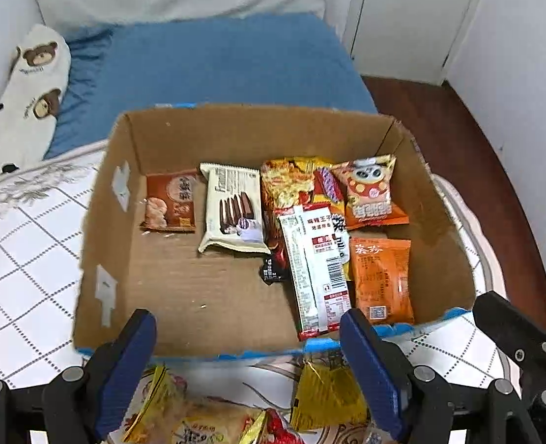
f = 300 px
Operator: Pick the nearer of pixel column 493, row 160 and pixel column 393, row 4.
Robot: Pixel column 393, row 4
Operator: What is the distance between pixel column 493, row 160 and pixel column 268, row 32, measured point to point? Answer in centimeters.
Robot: 157.9 cm
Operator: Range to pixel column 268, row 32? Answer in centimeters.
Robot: 109.3 cm
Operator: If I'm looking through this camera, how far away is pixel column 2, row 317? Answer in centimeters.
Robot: 21.6 cm
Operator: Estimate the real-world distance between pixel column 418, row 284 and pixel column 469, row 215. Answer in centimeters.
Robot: 23.8 cm
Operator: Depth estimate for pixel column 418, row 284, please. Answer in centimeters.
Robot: 30.7 cm
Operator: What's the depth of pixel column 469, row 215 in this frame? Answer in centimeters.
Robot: 44.5 cm
